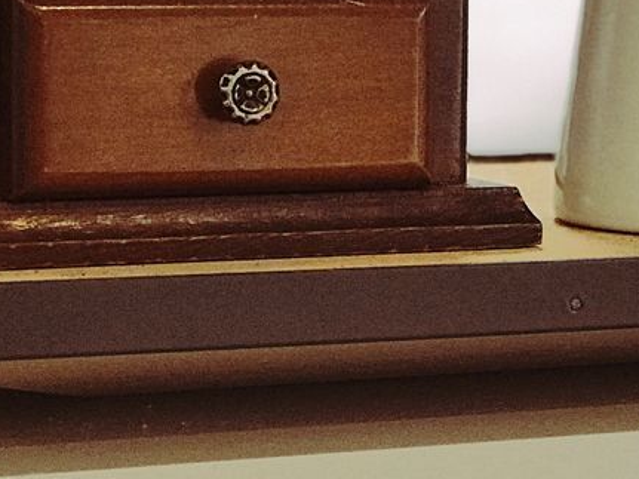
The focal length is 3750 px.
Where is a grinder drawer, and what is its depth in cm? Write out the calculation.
Location: (217, 94)
Edges: (11, 98), (424, 91)
Size in the image = sqrt((424 - 11)^2 + (98 - 91)^2) = 413 px
Real size ≈ 7.7 cm
Depth = focal length * real size / size in the image = 3750 * 7.7 / 413 = 69.9 cm
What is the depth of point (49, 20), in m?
0.686
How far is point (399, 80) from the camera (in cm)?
71.8
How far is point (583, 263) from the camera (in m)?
0.689
